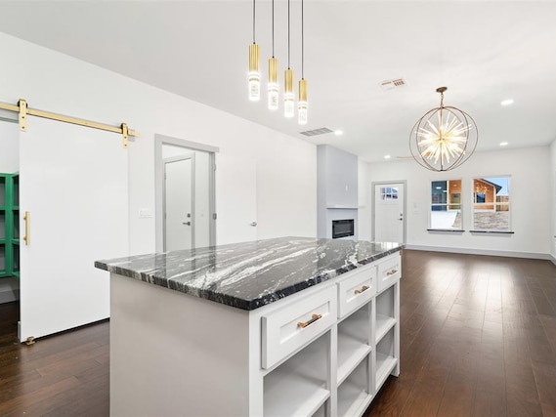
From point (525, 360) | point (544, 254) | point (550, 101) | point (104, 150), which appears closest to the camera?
point (525, 360)

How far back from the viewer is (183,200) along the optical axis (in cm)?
480

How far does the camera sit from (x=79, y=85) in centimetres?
292

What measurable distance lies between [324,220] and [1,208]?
504cm

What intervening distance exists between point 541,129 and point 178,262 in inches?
259

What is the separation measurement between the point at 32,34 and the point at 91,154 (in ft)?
3.45

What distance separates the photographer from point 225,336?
3.05 ft

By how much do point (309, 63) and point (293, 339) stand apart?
2676 mm

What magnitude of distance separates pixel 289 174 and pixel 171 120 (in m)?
2.53

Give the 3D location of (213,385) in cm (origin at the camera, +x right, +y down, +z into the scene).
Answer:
(-21, 59, 97)

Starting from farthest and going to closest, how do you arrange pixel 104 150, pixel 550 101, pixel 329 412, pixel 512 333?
pixel 550 101 > pixel 104 150 > pixel 512 333 > pixel 329 412

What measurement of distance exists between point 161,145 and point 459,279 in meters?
4.88

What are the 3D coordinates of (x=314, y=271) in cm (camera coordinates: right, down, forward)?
(15, 26, 116)

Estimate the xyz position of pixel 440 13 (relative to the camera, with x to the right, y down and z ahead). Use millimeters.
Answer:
(1206, -1449, 2089)

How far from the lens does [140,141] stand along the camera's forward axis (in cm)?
337

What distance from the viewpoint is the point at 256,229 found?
15.6ft

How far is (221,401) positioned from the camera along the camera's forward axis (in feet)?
3.10

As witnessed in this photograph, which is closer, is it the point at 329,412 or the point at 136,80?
the point at 329,412

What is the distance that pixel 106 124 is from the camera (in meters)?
3.10

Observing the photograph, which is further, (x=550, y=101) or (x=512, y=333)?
(x=550, y=101)

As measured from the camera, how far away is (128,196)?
3244 mm

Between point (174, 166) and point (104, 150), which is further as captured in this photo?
point (174, 166)

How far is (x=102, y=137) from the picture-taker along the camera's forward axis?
303 cm
